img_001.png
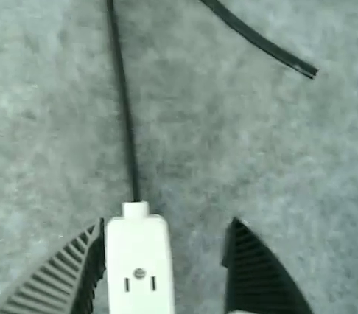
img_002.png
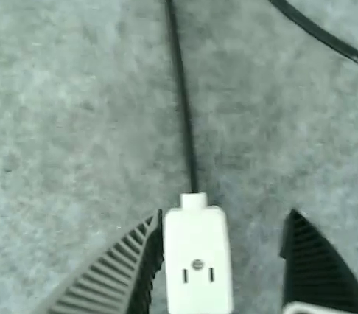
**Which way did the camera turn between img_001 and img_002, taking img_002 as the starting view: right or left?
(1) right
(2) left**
(1)

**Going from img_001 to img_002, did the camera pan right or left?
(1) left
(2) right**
(1)

